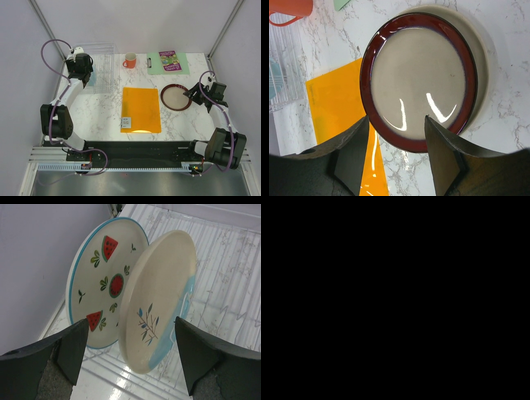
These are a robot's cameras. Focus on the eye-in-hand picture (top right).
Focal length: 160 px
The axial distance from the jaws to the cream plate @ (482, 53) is 3.4 inches.
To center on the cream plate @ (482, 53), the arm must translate right.
